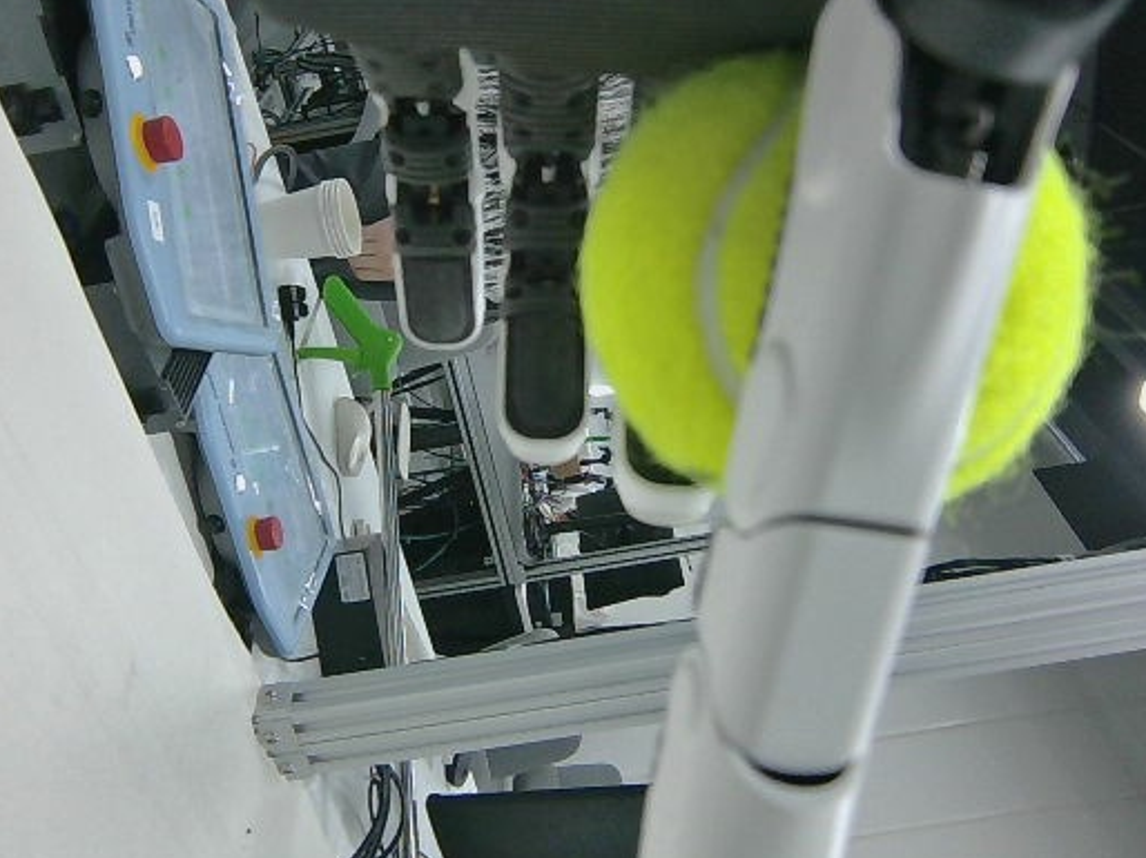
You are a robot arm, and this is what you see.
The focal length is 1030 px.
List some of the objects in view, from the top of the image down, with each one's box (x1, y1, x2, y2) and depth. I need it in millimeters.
- white cup: [259, 178, 361, 259]; 1012 mm
- green plastic clamp: [297, 276, 404, 392]; 1216 mm

